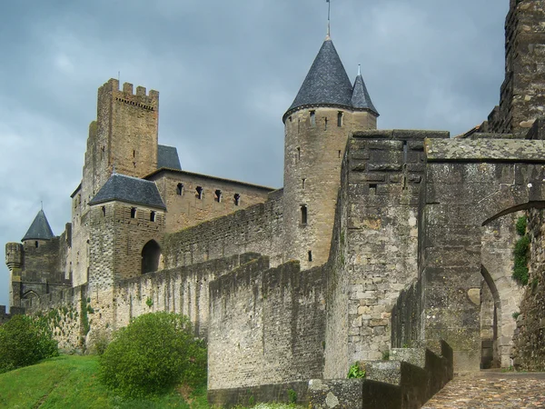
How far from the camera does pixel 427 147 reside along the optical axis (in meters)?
13.0

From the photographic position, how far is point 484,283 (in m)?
22.0

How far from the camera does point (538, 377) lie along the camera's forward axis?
462 inches

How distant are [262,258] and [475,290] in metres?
26.3

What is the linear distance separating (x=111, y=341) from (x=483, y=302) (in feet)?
111

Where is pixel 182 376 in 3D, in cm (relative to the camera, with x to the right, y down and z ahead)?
(-345, 658, 4300)

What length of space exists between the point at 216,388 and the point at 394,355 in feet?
97.2

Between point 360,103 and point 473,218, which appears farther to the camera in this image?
point 360,103

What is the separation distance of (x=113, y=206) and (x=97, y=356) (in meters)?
7.91

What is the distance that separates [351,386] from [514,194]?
412 cm

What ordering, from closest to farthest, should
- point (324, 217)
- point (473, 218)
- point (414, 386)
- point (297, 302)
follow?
1. point (414, 386)
2. point (473, 218)
3. point (297, 302)
4. point (324, 217)

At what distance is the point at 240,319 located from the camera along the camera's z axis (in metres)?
38.7

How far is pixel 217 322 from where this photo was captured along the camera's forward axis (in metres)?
41.2

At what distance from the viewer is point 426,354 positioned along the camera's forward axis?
11.0 metres

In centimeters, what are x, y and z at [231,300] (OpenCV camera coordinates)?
(-147, 340, 3997)

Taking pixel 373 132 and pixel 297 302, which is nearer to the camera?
pixel 373 132

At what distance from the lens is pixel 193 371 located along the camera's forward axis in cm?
4334

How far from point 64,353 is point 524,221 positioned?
43.0 m

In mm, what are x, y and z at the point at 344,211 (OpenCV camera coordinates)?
(1144, 108, 17828)

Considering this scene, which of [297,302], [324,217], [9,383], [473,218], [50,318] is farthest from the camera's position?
[50,318]

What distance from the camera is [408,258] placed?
16594 mm

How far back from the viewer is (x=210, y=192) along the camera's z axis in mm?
60219

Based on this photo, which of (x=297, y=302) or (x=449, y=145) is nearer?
(x=449, y=145)
